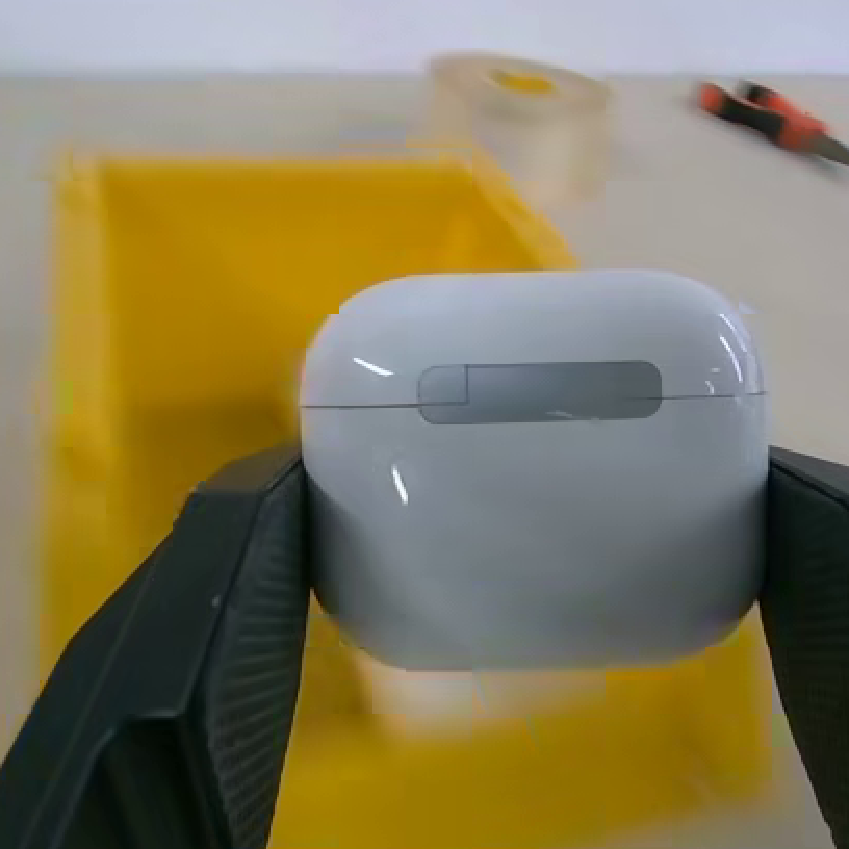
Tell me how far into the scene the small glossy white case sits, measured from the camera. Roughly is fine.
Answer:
~85 mm.
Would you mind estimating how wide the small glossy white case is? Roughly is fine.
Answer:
~49 mm.
